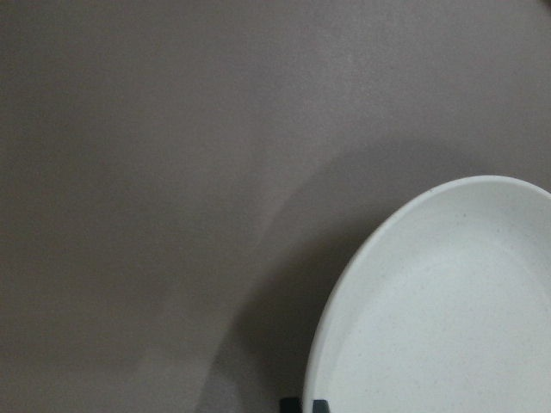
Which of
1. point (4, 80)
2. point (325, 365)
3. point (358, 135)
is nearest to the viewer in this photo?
point (4, 80)

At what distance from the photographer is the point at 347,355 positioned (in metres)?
0.17

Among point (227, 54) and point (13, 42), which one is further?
point (227, 54)

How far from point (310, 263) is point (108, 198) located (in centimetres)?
9.2

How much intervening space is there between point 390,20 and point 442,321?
15.6cm

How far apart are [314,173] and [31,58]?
0.12 metres

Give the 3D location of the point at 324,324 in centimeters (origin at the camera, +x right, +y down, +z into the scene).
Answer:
(2.0, 4.8, 16.7)

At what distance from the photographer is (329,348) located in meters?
0.17

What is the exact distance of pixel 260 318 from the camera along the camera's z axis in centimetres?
17.7

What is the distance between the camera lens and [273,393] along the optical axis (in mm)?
178

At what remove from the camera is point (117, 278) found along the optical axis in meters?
0.16

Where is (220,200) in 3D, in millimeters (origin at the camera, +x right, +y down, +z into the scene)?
(-24, -3, 173)

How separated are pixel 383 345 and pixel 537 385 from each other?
0.347 ft

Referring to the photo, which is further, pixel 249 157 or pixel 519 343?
pixel 519 343

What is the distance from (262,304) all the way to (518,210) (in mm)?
135

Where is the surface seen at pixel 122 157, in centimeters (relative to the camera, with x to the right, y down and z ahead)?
(-6.0, -2.0, 15.8)

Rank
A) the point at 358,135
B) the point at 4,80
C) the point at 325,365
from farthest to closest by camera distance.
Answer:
1. the point at 358,135
2. the point at 325,365
3. the point at 4,80

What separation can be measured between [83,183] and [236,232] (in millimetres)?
64

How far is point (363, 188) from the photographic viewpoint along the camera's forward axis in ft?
0.66

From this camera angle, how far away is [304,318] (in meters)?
0.18

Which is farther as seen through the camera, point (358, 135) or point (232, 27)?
point (358, 135)

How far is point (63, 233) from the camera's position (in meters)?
0.15

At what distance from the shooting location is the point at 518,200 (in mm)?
195
